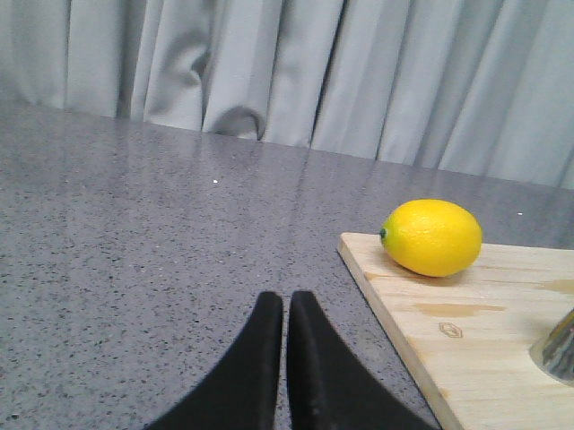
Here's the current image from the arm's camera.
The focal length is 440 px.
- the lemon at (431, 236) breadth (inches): 3.2
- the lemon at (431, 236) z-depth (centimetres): 35.2
